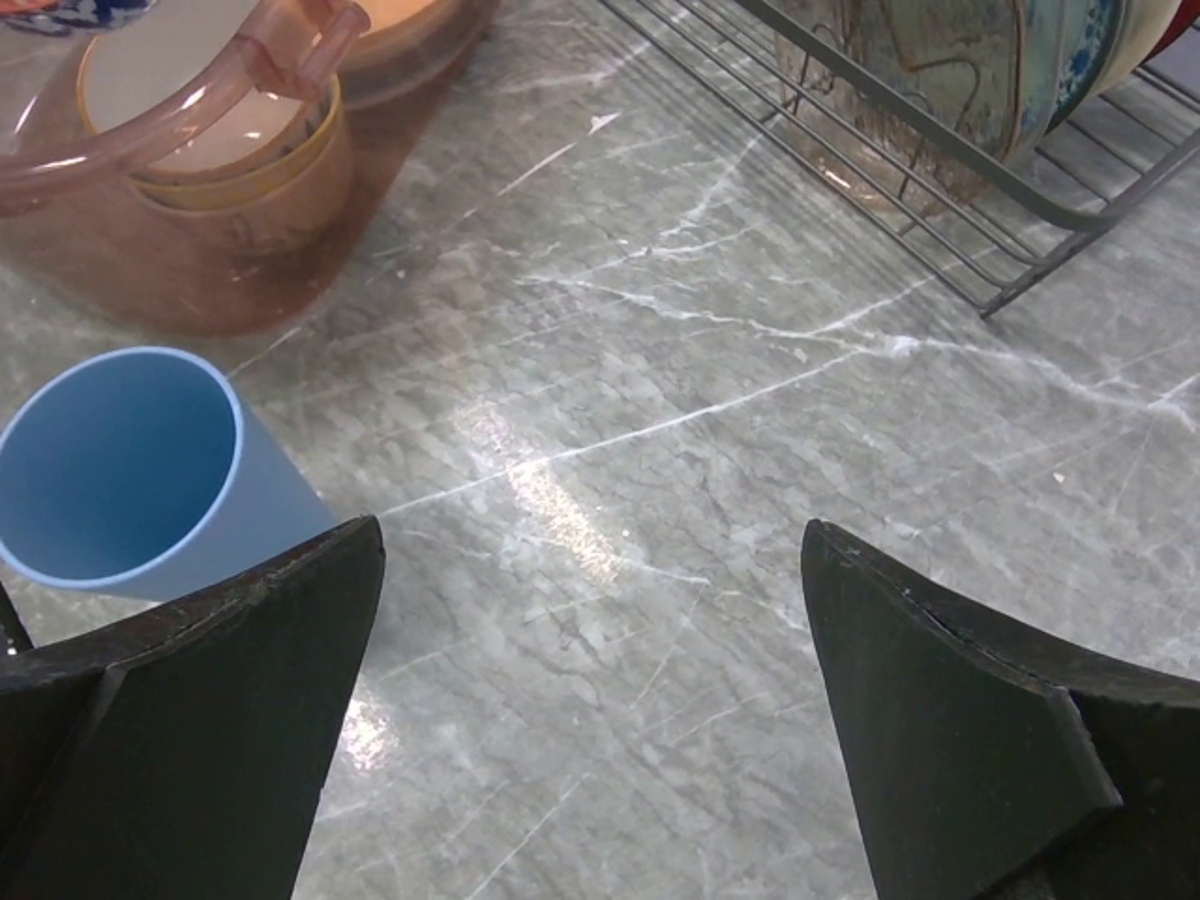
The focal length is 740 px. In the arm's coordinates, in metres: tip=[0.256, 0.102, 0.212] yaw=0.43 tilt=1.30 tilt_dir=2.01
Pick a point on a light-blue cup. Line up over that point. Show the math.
Light-blue cup: at (147, 488)
Spot straight below the gripper: (622, 670)
Gap right in the picture ≈ -0.194 m
Gap up in the picture ≈ 0.061 m
Picture right, in the arm's axes = (cos(yaw), sin(yaw)) = (cos(0.43), sin(0.43)) = (0.909, 0.417)
Picture up, in the arm's axes = (-sin(yaw), cos(yaw)) = (-0.417, 0.909)
Move = gap right * picture right + gap up * picture up = -0.194 * (0.909, 0.417) + 0.061 * (-0.417, 0.909) = (-0.202, -0.025) m
Goal = tip + move = (0.256, 0.102) + (-0.202, -0.025) = (0.054, 0.077) m
Length of the move = sqrt((-0.202)^2 + (-0.025)^2) = 0.204 m
Lined up to begin with (within 0.02 m)? 0.204 >= 0.02, so no
